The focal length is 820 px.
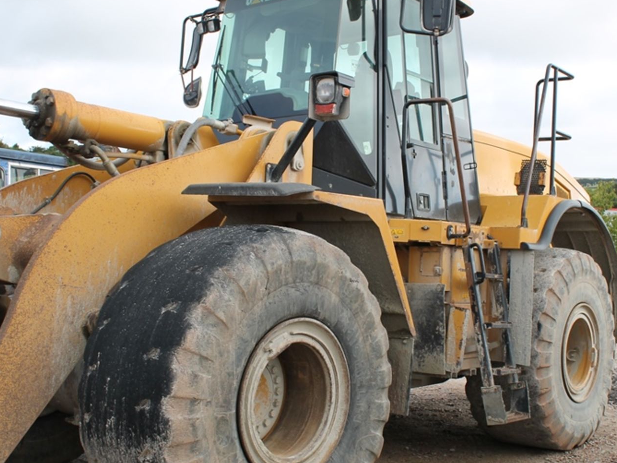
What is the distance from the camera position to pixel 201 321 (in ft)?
10.2

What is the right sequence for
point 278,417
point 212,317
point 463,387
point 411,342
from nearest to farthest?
point 212,317 → point 278,417 → point 411,342 → point 463,387

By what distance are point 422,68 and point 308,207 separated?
1758 mm

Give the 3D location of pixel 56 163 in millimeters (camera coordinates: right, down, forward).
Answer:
(-3763, -1021, 12328)

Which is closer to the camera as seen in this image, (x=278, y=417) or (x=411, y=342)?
(x=278, y=417)

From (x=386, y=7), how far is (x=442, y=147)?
3.50 feet

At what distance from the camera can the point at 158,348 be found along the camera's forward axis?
303 cm

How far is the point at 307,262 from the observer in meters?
3.63

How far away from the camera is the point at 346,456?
373cm

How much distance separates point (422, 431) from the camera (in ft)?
21.0

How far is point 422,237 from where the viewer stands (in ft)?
16.5

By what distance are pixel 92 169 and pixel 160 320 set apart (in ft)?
5.26

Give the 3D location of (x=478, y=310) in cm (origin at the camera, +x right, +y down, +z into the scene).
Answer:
(104, 48, 499)

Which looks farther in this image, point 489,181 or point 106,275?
point 489,181

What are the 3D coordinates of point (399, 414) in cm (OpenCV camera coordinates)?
(50, 101, 449)

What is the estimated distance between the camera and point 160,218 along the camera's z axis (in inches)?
150

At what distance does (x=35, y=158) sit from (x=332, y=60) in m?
8.15

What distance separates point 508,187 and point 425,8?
107 inches

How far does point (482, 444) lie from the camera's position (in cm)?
608

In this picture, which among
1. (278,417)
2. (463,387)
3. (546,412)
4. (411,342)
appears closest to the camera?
(278,417)

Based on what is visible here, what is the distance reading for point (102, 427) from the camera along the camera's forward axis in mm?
3039

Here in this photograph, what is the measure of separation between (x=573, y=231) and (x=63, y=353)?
5.05m

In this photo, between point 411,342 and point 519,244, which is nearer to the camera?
point 411,342
